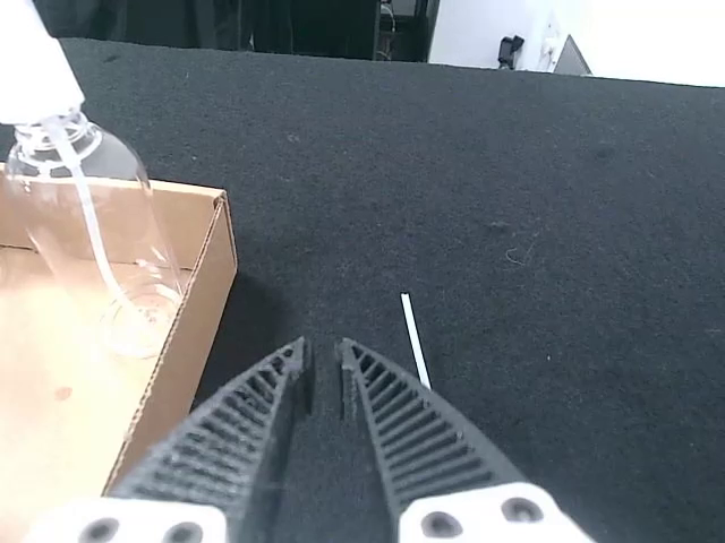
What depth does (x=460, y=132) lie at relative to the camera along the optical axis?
0.37 metres

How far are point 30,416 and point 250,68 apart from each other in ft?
0.99

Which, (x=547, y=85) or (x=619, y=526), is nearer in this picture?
(x=619, y=526)

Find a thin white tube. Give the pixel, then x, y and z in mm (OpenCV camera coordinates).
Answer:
[416,353], at (30, 43, 253)

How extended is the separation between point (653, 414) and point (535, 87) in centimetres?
27.5

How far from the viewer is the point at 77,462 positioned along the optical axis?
20.8cm

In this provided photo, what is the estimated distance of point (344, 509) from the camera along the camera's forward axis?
0.21 m

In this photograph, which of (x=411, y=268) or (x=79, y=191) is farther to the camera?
(x=411, y=268)

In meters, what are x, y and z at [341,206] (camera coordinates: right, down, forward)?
(-0.009, -0.037, 0.319)

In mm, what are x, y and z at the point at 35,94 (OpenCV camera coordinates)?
(-86, -46, 139)

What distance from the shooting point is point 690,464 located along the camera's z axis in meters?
0.22

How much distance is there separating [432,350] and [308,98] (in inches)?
9.02

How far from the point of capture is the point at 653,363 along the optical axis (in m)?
0.25

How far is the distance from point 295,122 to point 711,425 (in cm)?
30.3

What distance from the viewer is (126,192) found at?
6.81 inches

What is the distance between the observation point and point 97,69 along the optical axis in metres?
0.41

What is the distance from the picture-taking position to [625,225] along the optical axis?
12.38 inches

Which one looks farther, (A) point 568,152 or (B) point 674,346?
(A) point 568,152
